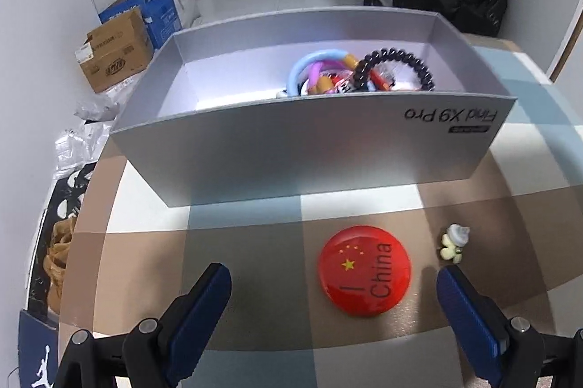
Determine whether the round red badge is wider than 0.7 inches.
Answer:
yes
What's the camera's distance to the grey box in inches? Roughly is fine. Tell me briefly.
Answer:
Estimated at 4 inches.
